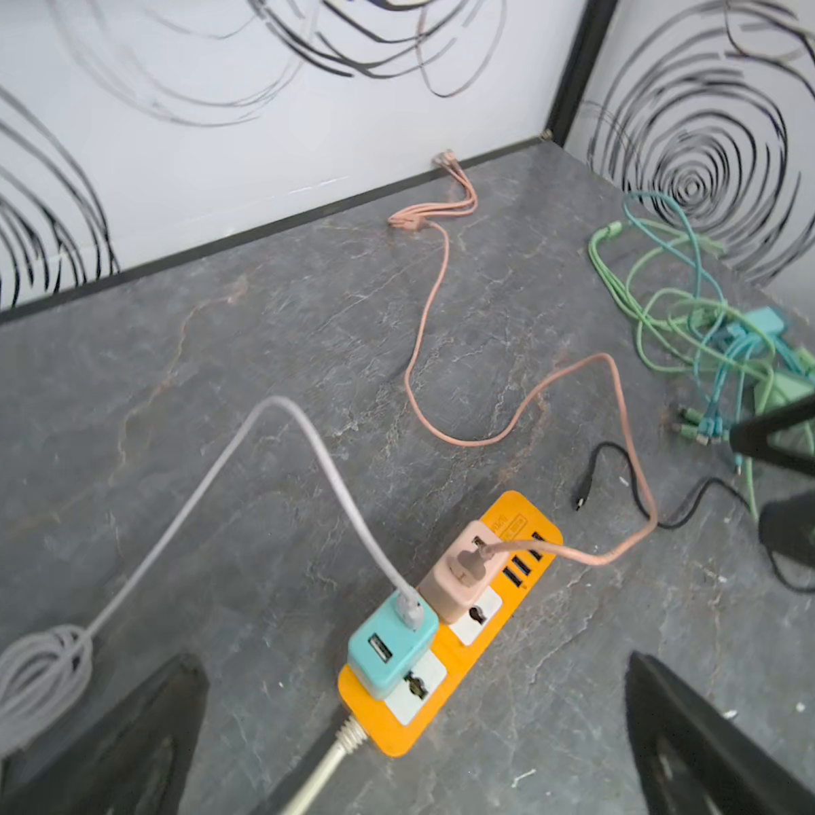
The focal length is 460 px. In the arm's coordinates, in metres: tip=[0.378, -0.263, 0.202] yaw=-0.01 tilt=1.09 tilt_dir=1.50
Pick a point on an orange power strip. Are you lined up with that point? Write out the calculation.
Orange power strip: pixel (515, 519)
Where the gripper would land, going straight down: (369, 730)
Offset right in the image ≈ 0.090 m
Offset up in the image ≈ 0.108 m
Image right, in the arm's axes = (cos(yaw), sin(yaw)) = (cos(-0.01), sin(-0.01)) = (1.000, -0.010)
Image up, in the arm's axes = (-sin(yaw), cos(yaw)) = (0.010, 1.000)
Move = offset right × image right + offset up × image up = 0.090 × (1.000, -0.010) + 0.108 × (0.010, 1.000) = (0.091, 0.107) m
Goal = tip + move = (0.378, -0.263) + (0.091, 0.107) = (0.469, -0.156) m
Distance to move = √(0.091² + 0.107²) = 0.140 m
Lined up (within 0.02 m)? 0.140 ≥ 0.02, so no
